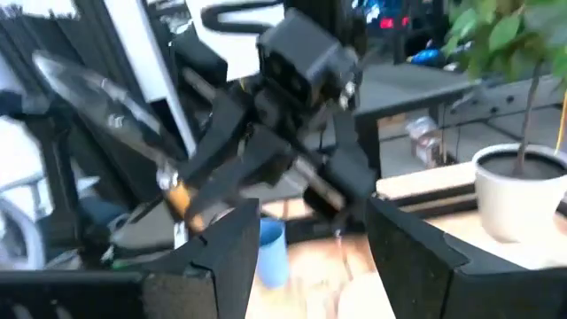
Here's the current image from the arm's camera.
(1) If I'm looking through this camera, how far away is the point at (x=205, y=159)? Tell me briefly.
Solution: About 20.1cm from the camera.
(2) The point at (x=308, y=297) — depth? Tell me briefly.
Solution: Approximately 49.6cm.
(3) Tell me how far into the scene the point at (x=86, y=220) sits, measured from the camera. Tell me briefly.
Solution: Looks like 60.4cm.
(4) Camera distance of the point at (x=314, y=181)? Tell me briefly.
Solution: The point at (x=314, y=181) sits about 22.2cm away.
